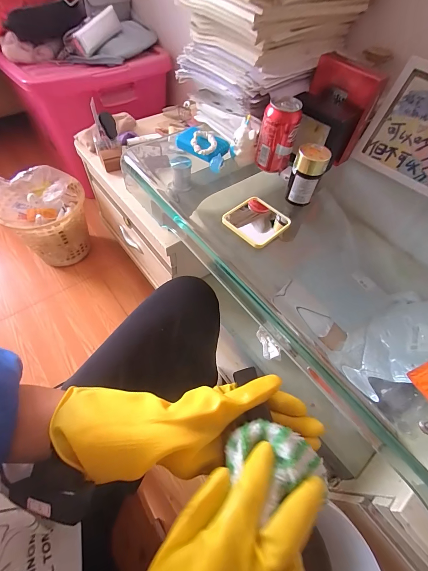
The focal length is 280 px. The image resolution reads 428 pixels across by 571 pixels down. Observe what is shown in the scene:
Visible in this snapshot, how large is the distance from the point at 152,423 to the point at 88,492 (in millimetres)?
264

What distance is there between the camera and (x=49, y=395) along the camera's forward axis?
0.31 m

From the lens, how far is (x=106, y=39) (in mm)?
916

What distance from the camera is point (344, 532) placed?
0.51 meters

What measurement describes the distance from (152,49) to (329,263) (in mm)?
959

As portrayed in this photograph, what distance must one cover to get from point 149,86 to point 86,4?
0.30 meters

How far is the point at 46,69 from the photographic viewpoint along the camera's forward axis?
0.92 metres

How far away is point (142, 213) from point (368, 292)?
1.916ft

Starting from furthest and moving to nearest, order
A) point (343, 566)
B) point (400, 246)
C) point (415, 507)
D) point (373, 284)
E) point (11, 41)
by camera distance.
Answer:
point (11, 41) > point (373, 284) > point (400, 246) > point (343, 566) > point (415, 507)

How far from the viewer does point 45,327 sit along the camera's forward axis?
89.5 centimetres

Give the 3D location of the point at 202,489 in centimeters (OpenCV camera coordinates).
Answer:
(-1.0, 17.9, 24.5)

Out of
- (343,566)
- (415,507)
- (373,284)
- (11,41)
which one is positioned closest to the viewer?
(415,507)

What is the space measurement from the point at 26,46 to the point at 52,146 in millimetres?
296

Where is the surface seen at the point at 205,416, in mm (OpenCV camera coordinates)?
(-8, 123, 264)

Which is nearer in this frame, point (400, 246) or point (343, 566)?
point (343, 566)

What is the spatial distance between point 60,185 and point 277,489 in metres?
0.97

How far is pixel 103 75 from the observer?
89.4 cm

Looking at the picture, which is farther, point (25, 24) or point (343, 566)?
point (25, 24)

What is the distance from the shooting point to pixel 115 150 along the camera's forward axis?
2.472 feet

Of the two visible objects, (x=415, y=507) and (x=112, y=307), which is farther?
(x=112, y=307)

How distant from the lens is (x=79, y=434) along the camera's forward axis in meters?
0.27

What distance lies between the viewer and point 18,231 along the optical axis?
2.664 ft

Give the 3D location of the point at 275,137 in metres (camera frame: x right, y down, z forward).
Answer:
(0.107, -0.255, 0.484)
